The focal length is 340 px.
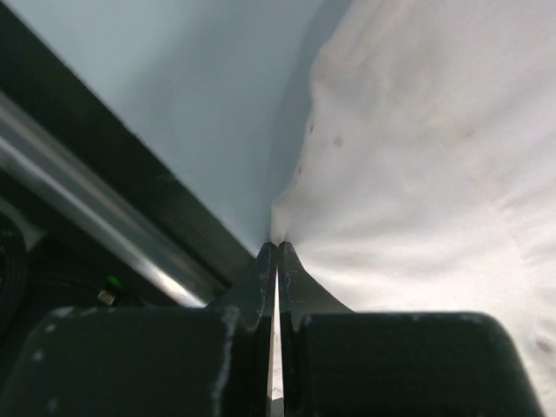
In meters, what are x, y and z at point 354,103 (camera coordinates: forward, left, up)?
(0.117, -0.025, 0.035)

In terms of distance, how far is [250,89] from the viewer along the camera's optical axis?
115mm

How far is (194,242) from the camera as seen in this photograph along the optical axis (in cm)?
15.6

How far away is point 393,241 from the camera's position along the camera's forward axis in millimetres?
152

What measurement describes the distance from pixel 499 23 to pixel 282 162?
0.263 ft

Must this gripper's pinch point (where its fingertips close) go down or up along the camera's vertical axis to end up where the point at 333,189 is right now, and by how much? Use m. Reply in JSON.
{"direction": "up", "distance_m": 0.024}

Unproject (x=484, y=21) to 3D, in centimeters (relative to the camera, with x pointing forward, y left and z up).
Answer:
(10.1, -6.1, 5.5)

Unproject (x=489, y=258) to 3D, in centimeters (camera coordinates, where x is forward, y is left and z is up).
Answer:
(16.1, -9.9, -2.5)

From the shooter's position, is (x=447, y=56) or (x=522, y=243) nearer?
(x=447, y=56)

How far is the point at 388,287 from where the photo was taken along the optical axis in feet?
0.545

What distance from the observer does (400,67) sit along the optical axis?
0.109m

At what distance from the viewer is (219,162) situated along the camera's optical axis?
13.0 cm

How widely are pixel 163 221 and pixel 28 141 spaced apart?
0.057 meters

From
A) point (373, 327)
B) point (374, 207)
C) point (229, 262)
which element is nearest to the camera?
point (373, 327)

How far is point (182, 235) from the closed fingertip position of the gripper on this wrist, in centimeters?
4.3

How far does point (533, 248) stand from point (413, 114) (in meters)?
0.094

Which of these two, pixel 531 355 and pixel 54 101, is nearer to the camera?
pixel 54 101

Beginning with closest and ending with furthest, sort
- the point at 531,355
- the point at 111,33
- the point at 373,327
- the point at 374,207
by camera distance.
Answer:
the point at 373,327 < the point at 111,33 < the point at 374,207 < the point at 531,355

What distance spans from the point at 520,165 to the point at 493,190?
0.53 inches

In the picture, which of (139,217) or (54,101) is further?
(139,217)

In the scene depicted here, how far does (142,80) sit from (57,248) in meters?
0.084

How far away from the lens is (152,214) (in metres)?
0.147

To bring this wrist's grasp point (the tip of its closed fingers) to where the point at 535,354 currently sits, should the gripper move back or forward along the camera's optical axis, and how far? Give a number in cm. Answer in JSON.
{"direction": "forward", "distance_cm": 5.2}

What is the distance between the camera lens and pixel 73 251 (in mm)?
145

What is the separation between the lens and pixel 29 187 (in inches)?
5.20

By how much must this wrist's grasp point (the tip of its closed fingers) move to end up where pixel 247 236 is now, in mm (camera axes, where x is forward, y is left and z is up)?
(1, 13, 4)

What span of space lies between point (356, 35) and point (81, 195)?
0.389ft
